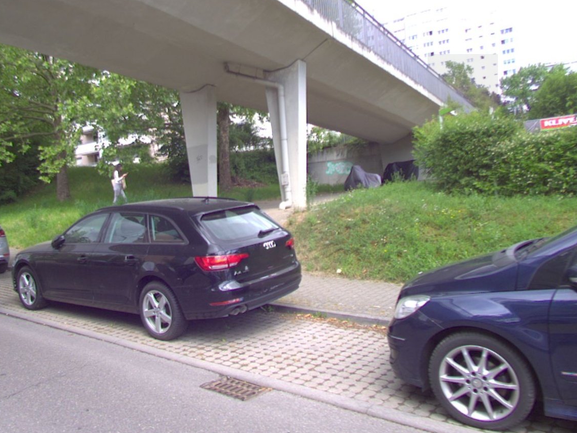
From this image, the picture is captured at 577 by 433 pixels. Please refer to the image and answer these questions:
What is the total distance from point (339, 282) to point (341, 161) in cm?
2752

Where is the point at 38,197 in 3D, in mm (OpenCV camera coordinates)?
(-14391, -1080, 28004)

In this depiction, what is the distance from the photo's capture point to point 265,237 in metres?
5.57

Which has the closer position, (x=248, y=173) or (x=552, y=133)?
(x=552, y=133)

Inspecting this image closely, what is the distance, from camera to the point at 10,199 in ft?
88.6

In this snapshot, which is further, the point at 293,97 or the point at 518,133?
the point at 293,97

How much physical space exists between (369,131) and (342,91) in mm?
10303

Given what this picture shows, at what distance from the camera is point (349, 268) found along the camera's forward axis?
27.3 feet

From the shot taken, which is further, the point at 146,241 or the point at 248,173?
the point at 248,173

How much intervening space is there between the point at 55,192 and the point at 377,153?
20.3 m

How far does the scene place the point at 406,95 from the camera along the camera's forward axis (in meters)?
20.4

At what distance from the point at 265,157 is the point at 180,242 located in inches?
1192

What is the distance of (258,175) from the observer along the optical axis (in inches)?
1300

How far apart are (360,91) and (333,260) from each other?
1012 centimetres

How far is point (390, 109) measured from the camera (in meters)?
20.9

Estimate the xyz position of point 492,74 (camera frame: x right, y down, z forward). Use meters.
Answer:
(3.68, -2.52, 9.64)

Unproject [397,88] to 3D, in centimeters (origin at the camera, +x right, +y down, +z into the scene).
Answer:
(396, -456, 1913)

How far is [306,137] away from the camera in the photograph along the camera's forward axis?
13.7 m

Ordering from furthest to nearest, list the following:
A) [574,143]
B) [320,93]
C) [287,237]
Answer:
[320,93] > [574,143] > [287,237]

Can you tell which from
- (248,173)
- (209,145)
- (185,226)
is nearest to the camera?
(185,226)

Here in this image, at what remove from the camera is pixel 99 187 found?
29.3 metres

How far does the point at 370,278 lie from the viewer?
26.3 feet

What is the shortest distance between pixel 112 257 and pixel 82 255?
63cm
